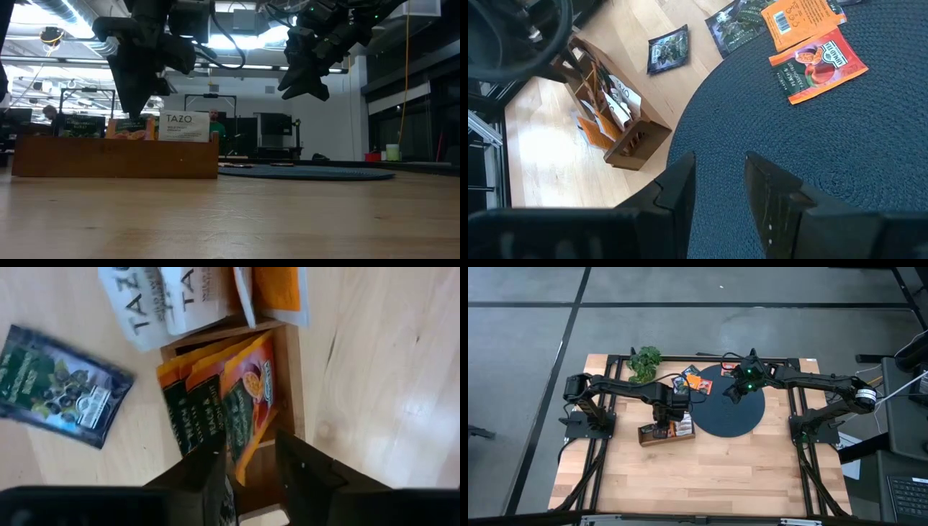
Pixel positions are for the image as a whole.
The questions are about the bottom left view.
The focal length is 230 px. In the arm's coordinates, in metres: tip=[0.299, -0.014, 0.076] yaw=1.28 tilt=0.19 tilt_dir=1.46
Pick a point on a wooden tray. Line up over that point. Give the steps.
Wooden tray: pixel (285, 375)
Going straight down, the gripper lands at: (225, 391)
Gap right in the picture ~ 0.030 m
Gap up in the picture ~ 0.022 m
Picture right, in the arm's axes = (cos(yaw), sin(yaw)) = (cos(1.28), sin(1.28)) = (0.287, 0.958)
Picture up, in the arm's axes = (-sin(yaw), cos(yaw)) = (-0.958, 0.287)
Move = gap right * picture right + gap up * picture up = 0.030 * (0.287, 0.958) + 0.022 * (-0.958, 0.287) = (-0.012, 0.035) m
New position = tip + move = (0.299, -0.014) + (-0.012, 0.035) = (0.287, 0.021) m
Distance to move = sqrt((-0.012)**2 + 0.035**2) = 0.037 m
Lined up to begin with (within 0.02 m)? 0.037 >= 0.02, so no
